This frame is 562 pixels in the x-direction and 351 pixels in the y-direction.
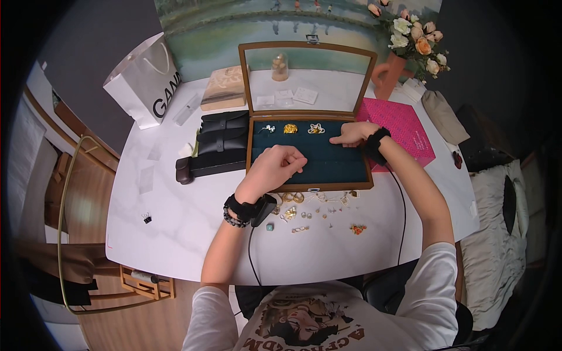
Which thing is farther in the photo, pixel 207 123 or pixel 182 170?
pixel 207 123

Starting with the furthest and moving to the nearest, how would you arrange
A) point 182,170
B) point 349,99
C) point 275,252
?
point 349,99 > point 182,170 > point 275,252

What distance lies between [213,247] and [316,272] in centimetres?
24.6

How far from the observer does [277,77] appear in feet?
2.180

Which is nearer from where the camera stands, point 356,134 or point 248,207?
point 248,207

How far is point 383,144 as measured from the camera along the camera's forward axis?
33.5 centimetres

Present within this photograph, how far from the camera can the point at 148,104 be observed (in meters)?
0.508

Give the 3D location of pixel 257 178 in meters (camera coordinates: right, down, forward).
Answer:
(-0.045, -0.010, 0.312)

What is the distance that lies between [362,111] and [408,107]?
0.658ft

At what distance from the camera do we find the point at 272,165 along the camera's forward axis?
31.9 centimetres

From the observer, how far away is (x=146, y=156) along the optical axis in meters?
0.546

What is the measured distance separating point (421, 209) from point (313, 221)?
27.1cm

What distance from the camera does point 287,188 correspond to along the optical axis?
0.466 m

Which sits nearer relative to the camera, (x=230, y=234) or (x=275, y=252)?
(x=230, y=234)

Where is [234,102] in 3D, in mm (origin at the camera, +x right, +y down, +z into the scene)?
(-171, -290, 576)

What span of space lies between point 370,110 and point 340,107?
0.148 meters

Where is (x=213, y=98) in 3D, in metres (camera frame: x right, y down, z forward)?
(-0.260, -0.320, 0.584)

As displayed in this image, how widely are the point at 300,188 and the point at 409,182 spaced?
268 millimetres

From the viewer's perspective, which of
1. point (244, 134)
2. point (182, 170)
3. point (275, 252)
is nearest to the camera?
point (275, 252)

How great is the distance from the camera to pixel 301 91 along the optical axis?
2.045 feet

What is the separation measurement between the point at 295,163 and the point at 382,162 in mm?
216

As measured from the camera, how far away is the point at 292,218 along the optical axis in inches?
18.13

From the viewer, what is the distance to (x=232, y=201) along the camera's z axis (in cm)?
31.3
